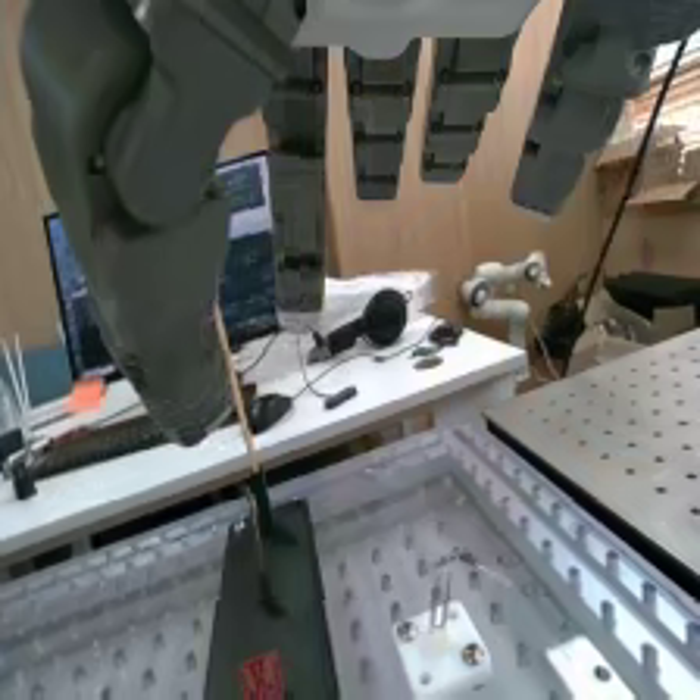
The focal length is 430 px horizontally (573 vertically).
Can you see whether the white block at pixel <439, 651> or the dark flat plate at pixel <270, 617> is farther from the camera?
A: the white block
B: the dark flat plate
B
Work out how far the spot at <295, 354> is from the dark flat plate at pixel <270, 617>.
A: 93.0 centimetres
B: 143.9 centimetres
A
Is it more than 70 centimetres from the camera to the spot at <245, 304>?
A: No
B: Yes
B
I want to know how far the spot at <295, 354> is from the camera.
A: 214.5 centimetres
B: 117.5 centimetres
B
